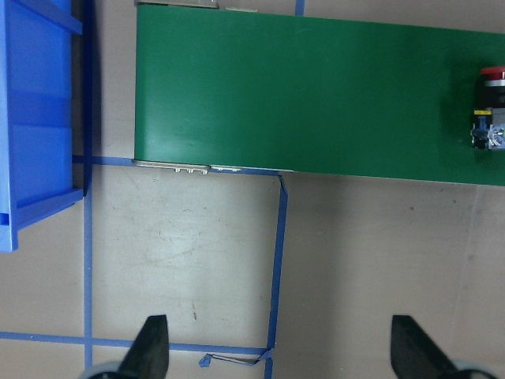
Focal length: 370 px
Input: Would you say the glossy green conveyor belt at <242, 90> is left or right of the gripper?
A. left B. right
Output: A
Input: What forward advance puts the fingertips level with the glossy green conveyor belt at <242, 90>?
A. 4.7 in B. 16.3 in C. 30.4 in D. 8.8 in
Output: D
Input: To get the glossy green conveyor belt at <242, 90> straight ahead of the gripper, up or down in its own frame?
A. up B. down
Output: A
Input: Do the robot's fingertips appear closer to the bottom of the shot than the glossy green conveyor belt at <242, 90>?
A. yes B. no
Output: A
